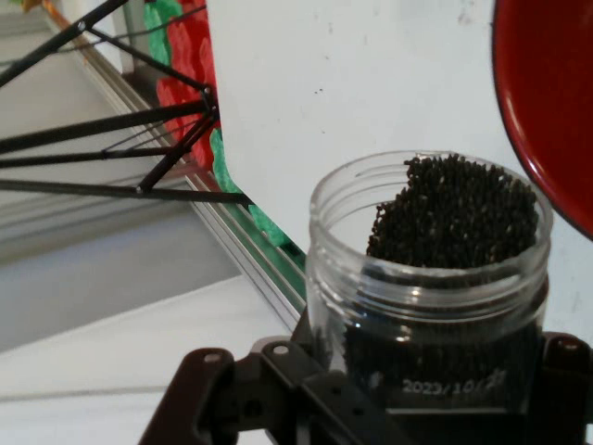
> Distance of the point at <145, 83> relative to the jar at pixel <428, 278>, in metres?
1.58
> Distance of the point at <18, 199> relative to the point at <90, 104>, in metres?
0.76
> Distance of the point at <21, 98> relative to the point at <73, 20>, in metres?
0.29
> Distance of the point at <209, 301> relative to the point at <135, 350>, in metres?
0.14
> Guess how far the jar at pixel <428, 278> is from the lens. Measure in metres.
0.12
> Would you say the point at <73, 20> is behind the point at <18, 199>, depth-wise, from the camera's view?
yes
